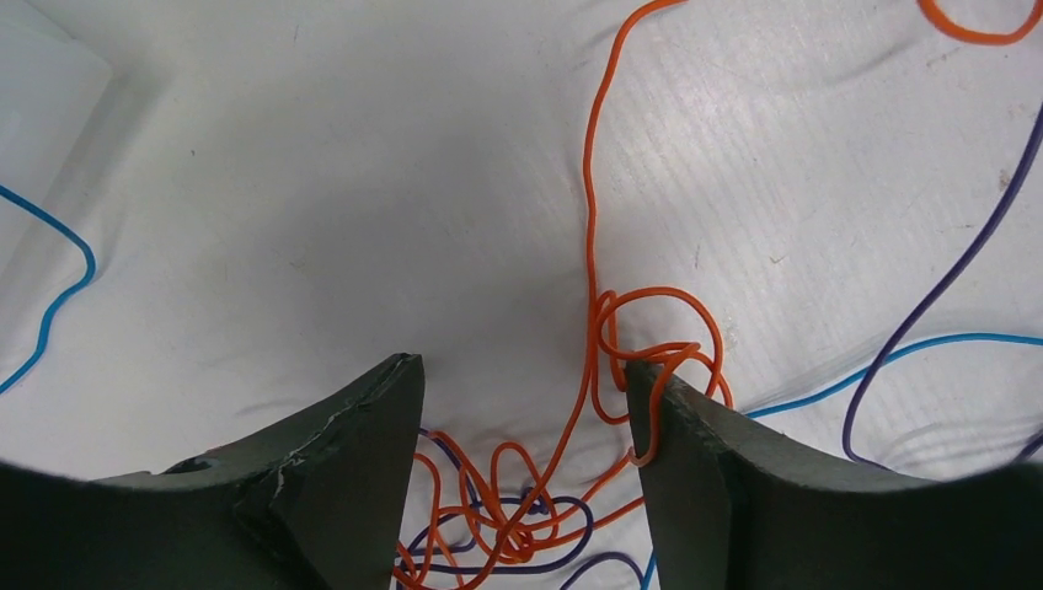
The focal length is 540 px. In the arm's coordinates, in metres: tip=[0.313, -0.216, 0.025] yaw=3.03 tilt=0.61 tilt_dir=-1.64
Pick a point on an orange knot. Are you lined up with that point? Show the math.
Orange knot: at (517, 530)
Going straight down, the gripper lands at: (524, 359)
Error right in the picture ≈ -0.002 m
Error up in the picture ≈ -0.057 m
Picture right, in the arm's axes = (cos(yaw), sin(yaw)) = (cos(3.03), sin(3.03)) = (-0.994, 0.111)
Picture up, in the arm's axes = (-sin(yaw), cos(yaw)) = (-0.111, -0.994)
Move = error right × picture right + error up × picture up = -0.002 × (-0.994, 0.111) + (-0.057) × (-0.111, -0.994) = (0.008, 0.056) m
Goal = tip + move = (0.313, -0.216) + (0.008, 0.056) = (0.321, -0.160) m
Length of the move = √(0.008² + 0.056²) = 0.057 m
Lined up (within 0.02 m)? 0.057 ≥ 0.02, so no
